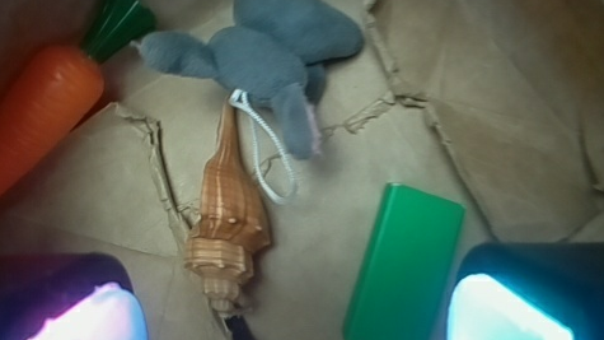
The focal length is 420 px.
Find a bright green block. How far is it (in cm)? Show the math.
Location: (396, 301)
Endpoints: (364, 261), (444, 286)
Size in pixels = √((444 − 364)² + (286 − 261)²) = 84 px
Actual size ≈ 3.0 cm
Distance from the camera = focal length × actual size / size in pixels = 420 × 3.0 / 84 = 15.0 cm
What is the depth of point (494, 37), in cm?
18.1
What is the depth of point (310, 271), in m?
0.169
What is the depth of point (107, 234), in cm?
17.7
